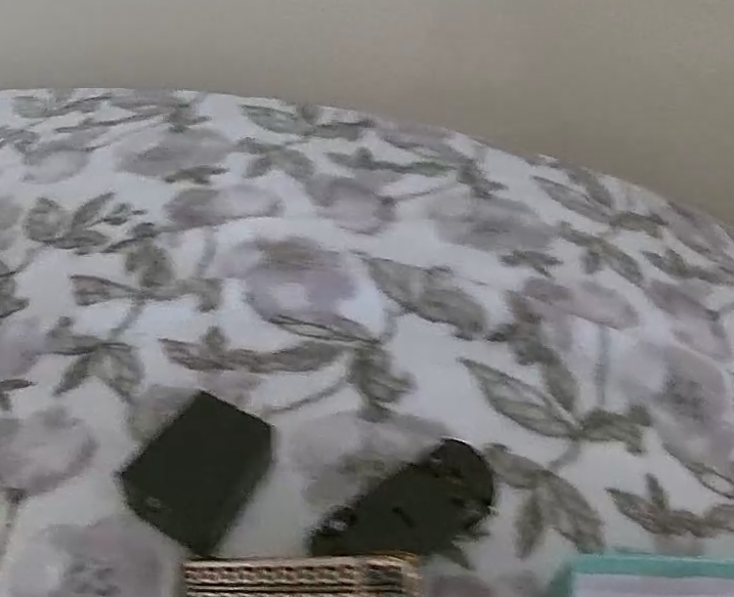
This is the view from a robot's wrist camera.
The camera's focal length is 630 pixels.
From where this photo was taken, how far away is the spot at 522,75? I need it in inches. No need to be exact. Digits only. 18
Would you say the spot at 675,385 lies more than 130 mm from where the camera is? yes
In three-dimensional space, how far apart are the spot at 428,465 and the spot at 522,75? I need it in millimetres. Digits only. 336
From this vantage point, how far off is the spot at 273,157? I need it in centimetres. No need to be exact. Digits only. 41
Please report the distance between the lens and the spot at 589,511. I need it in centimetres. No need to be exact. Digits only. 24
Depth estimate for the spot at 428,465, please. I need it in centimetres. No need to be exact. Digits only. 22
